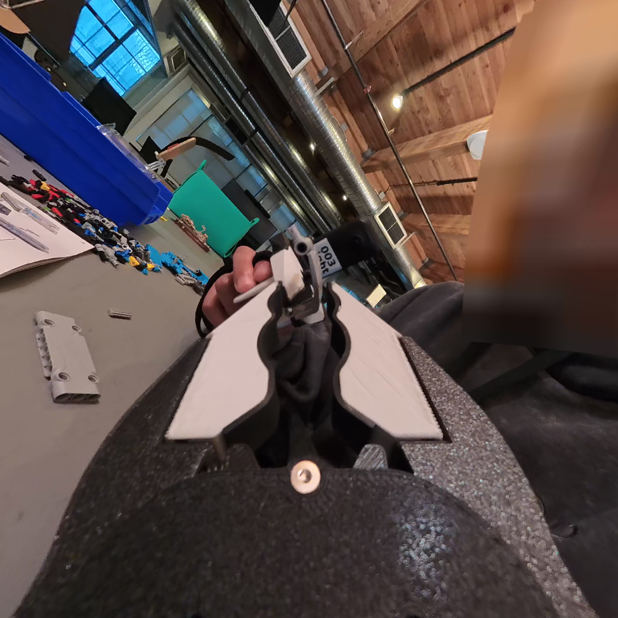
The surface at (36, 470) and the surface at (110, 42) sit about 24.5 feet from each other.
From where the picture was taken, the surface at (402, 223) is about 15.2 feet away.
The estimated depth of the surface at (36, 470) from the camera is 0.4 feet.
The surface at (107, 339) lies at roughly 0.7 feet from the camera.
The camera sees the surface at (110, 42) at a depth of 15.2 feet.
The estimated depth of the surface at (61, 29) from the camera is 1.2 feet.
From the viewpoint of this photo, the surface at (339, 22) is 9.6 feet away.
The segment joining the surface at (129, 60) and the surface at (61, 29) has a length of 22.3 feet.
